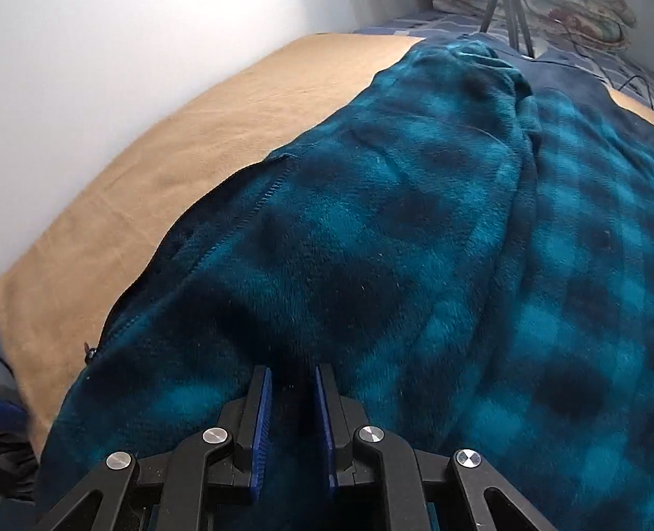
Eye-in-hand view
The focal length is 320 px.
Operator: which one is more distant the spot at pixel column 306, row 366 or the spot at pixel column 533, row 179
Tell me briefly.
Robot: The spot at pixel column 533, row 179, by depth.
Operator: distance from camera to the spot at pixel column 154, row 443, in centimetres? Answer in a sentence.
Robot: It's roughly 8.6 centimeters from the lens.
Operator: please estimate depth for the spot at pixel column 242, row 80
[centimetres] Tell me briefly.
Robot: Somewhere near 46.6 centimeters.
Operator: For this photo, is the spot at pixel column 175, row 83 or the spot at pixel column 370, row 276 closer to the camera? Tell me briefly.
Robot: Going with the spot at pixel column 370, row 276.
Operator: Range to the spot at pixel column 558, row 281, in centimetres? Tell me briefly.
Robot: About 12.9 centimeters.
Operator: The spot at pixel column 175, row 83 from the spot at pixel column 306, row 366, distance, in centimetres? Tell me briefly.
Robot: Somewhere around 51.0 centimeters.
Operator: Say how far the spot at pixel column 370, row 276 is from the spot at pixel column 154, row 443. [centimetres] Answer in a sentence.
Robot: That's roughly 10.1 centimeters.
